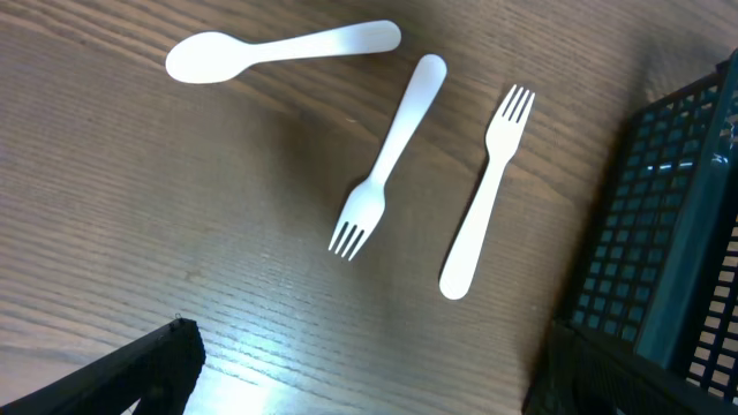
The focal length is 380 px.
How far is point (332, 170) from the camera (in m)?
0.26
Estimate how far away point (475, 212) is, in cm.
27.7
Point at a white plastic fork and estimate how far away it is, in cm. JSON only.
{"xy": [513, 111], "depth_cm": 28.5}
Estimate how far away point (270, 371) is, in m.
0.25
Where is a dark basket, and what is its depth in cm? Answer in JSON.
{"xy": [652, 292], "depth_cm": 21.0}
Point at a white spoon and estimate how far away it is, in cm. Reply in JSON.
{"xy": [211, 57], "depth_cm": 24.8}
